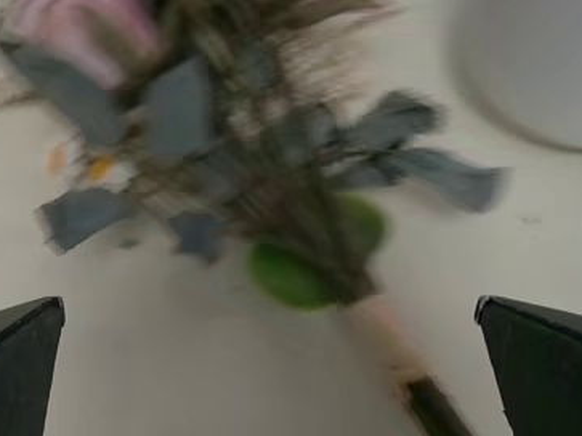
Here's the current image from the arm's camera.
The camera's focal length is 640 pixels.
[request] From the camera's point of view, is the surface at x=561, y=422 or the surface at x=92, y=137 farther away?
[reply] the surface at x=92, y=137
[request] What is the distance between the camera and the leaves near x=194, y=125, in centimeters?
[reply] 17.5 cm
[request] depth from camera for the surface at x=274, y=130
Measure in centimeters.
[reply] 18.7 cm
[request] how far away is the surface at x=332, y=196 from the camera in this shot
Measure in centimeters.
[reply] 19.1 cm
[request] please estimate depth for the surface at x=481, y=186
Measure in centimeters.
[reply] 21.6 cm
